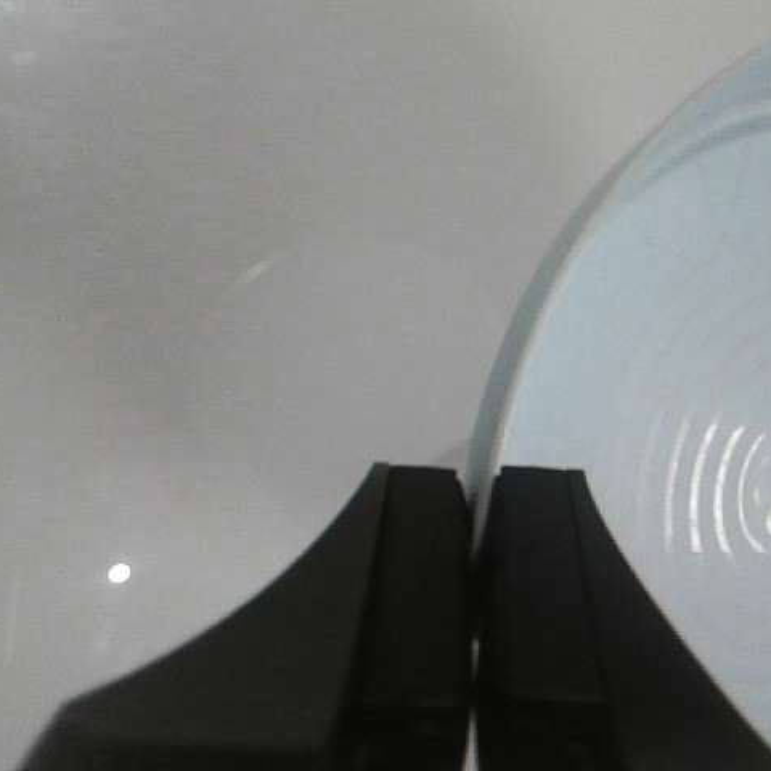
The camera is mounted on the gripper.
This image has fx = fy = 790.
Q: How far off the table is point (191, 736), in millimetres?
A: 187 millimeters
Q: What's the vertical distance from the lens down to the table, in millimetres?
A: 251 millimeters
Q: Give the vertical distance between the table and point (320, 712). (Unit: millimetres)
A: 188 millimeters
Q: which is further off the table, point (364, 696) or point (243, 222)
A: point (364, 696)
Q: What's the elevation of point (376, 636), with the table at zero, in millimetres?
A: 177 millimeters
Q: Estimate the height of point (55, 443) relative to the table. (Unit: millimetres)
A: 0 millimeters
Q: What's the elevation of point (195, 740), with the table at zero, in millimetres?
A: 187 millimeters
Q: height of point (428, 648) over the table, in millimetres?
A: 180 millimeters
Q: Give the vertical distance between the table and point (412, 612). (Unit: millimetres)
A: 175 millimeters
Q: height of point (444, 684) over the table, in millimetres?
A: 185 millimeters
